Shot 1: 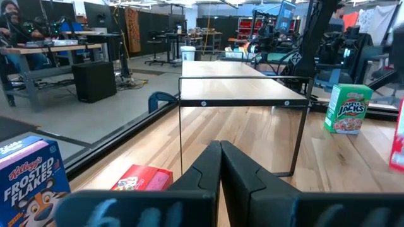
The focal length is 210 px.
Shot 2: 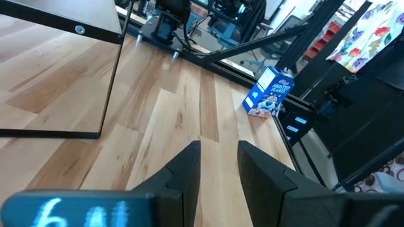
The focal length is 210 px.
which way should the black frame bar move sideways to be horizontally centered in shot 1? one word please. left
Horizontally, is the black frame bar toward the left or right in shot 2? left
